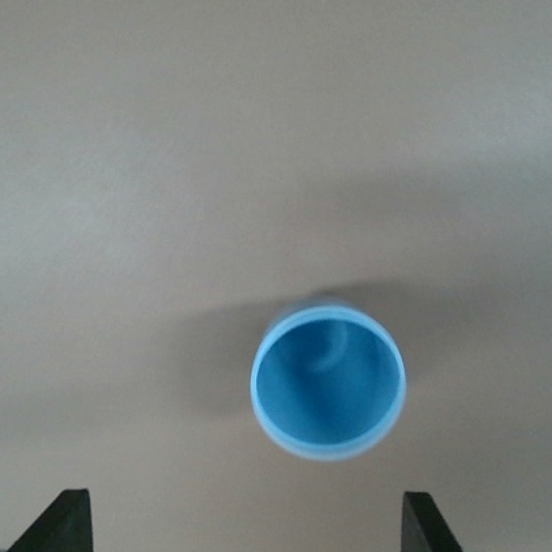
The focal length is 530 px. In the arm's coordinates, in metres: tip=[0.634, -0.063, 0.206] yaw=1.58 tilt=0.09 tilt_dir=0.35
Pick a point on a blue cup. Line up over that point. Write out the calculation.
Blue cup: pixel (327, 372)
Going straight down, the gripper lands at: (252, 414)
Error right in the image ≈ 0.048 m
Error up in the image ≈ -0.006 m (as if seen from straight overhead; perspective puts the point's pixel above the landing spot)
Image right, in the arm's axes = (cos(yaw), sin(yaw)) = (cos(1.58), sin(1.58)) = (-0.009, 1.000)
Image up, in the arm's axes = (-sin(yaw), cos(yaw)) = (-1.000, -0.009)
Move = error right · image right + error up · image up = 0.048 · (-0.009, 1.000) + (-0.006) · (-1.000, -0.009) = (0.006, 0.048) m
Goal = tip + move = (0.634, -0.063) + (0.006, 0.048) = (0.640, -0.015) m
Distance to move = √(0.006² + 0.048²) = 0.048 m
Already lined up (within 0.02 m)? 0.048 ≥ 0.02, so no
